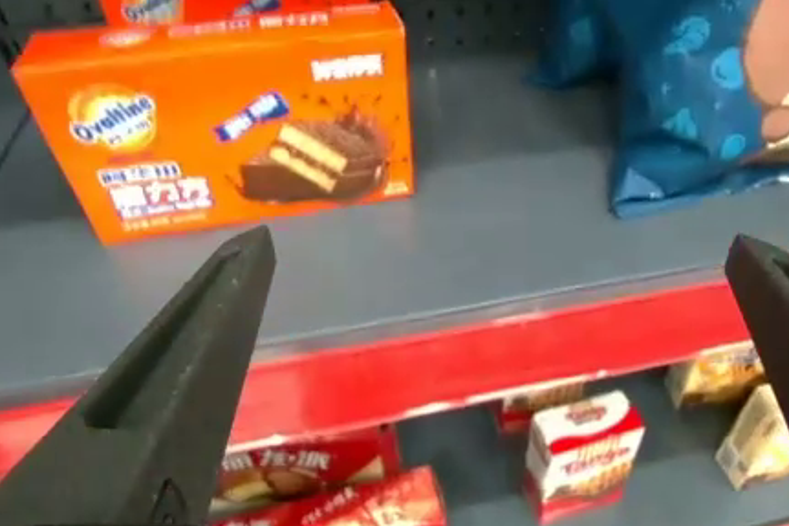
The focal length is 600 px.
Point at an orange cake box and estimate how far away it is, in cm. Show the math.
Location: (222, 121)
Edges: (46, 140), (408, 108)
Size in the image = √((408 − 46)² + (140 − 108)²) = 363 px
Physical size ≈ 17.9 cm
Distance from the camera = focal length × physical size / size in the image = 600 × 17.9 / 363 = 29.6 cm
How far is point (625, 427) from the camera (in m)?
0.59
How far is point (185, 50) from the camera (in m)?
0.28
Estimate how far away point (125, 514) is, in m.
0.07
